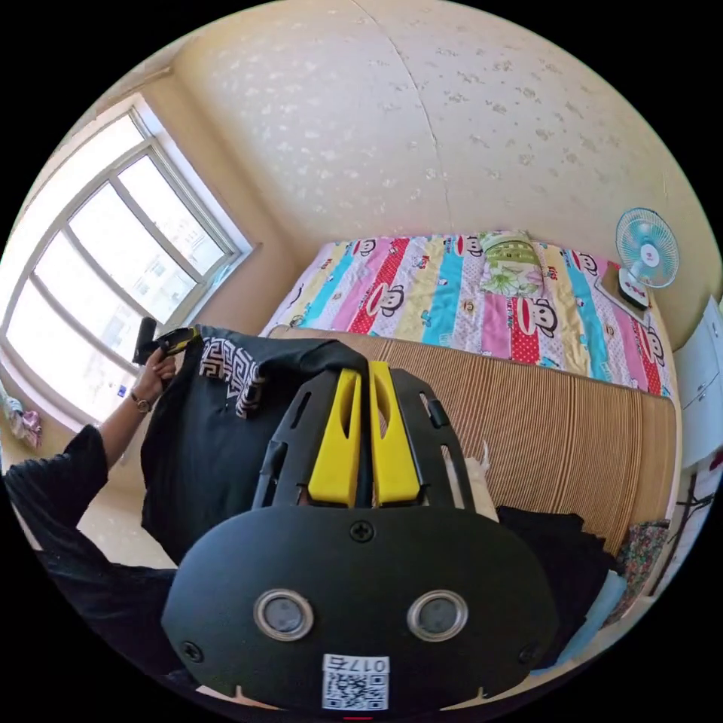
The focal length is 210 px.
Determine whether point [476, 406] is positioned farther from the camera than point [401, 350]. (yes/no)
No.
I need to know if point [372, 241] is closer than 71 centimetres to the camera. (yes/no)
No.
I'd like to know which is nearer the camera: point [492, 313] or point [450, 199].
Point [492, 313].
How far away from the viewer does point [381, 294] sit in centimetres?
116.8 centimetres.
